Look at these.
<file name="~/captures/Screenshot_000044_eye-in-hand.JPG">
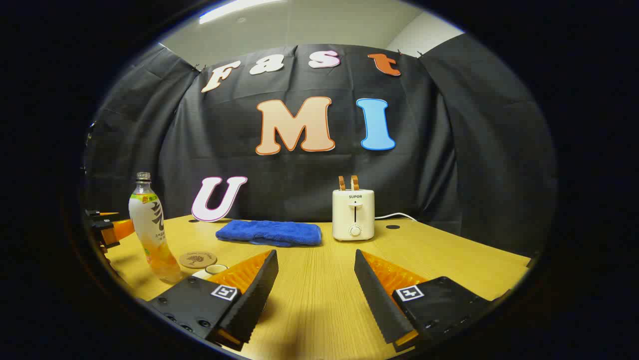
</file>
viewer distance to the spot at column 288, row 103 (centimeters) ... 73
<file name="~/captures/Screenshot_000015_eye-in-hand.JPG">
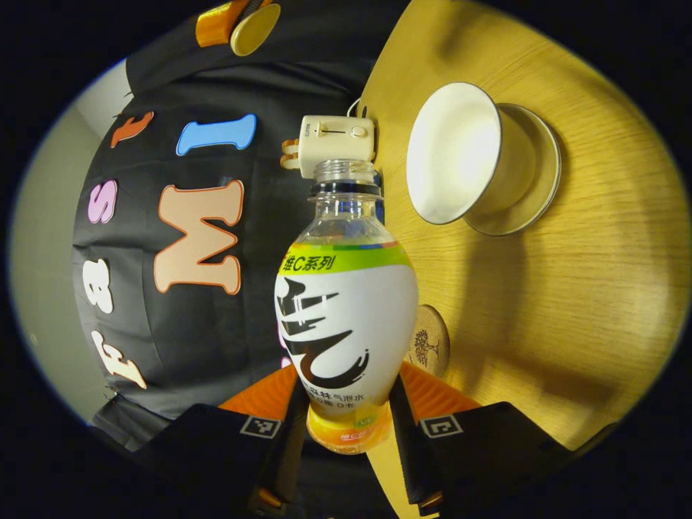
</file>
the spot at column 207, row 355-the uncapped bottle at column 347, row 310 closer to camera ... uncapped bottle at column 347, row 310
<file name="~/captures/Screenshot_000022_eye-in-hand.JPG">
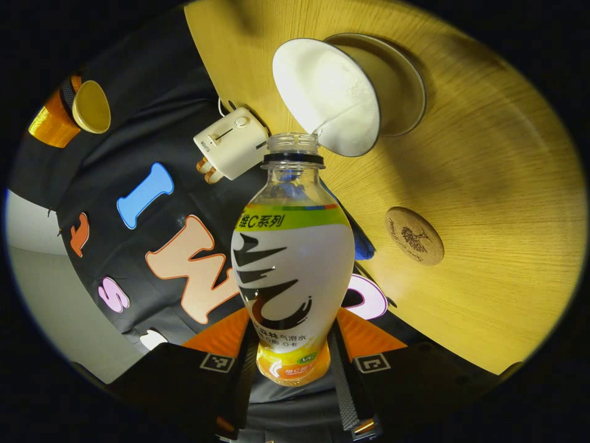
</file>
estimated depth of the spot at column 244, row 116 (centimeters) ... 35
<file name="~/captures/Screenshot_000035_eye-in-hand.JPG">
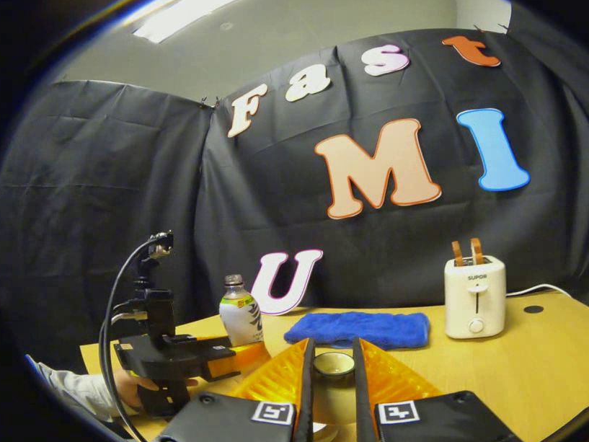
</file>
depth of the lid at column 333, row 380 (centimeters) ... 10
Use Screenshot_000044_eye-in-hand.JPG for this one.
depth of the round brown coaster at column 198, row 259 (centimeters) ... 25
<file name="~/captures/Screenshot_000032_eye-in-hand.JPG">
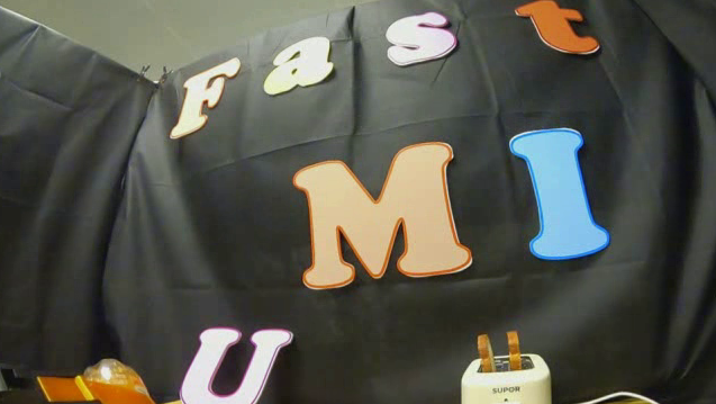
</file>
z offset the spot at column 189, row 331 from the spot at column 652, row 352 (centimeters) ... 42
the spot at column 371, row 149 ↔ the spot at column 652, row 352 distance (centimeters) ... 80
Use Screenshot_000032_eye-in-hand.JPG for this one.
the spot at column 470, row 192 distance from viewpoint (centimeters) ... 74
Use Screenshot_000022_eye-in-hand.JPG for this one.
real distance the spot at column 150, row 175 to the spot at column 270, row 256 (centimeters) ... 74
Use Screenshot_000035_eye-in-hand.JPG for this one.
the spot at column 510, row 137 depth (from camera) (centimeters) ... 43
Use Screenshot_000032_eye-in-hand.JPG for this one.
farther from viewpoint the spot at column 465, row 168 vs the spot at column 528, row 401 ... spot at column 465, row 168
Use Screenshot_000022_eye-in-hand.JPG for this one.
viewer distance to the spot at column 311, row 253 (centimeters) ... 7
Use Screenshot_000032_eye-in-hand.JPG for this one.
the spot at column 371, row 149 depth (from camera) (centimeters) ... 87
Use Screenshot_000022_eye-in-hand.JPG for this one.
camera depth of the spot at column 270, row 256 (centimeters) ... 7
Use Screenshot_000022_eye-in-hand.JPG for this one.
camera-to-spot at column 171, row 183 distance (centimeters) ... 58
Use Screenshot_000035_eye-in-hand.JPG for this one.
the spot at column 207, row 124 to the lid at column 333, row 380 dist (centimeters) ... 179
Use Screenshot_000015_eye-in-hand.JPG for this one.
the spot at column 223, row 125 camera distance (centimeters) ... 54
